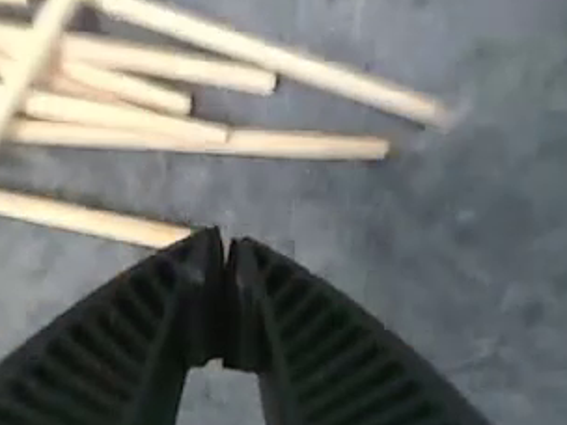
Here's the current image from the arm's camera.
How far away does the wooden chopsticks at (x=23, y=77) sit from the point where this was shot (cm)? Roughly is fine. 19 centimeters
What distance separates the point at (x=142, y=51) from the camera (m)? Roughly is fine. 0.20 meters
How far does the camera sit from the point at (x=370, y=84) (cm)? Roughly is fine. 20 centimeters
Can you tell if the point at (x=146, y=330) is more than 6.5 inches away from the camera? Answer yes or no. no
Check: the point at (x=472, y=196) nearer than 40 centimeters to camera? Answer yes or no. yes
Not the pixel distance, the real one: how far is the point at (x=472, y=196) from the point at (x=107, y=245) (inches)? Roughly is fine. 3 inches
